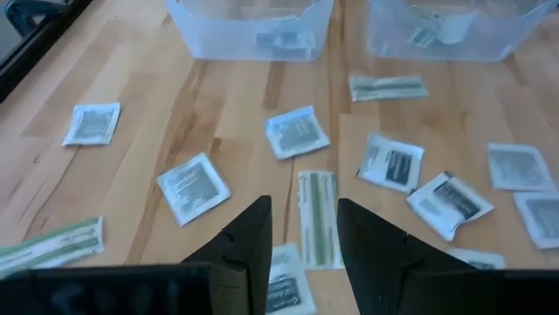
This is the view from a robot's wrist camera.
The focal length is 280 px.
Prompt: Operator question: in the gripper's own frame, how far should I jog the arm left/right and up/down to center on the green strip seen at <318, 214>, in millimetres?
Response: 22 to the right and 75 down

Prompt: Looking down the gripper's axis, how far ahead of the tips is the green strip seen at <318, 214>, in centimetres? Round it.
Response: 12

